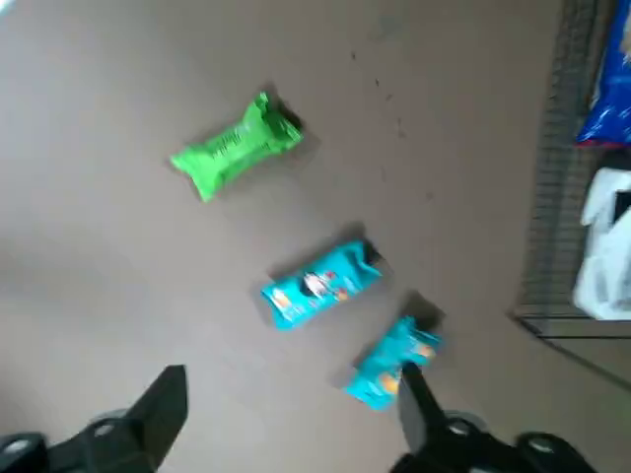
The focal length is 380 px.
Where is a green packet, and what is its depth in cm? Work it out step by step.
Pixel: (266, 133)
Edges: (192, 180), (284, 114)
Size in pixels = √((284 − 192)² + (180 − 114)²) = 113 px
Physical size ≈ 11.8 cm
Depth = focal length × physical size ÷ size in pixels = 380 × 11.8 ÷ 113 = 39.7 cm
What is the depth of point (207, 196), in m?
0.406
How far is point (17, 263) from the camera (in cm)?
44.1
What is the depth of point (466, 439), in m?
0.093
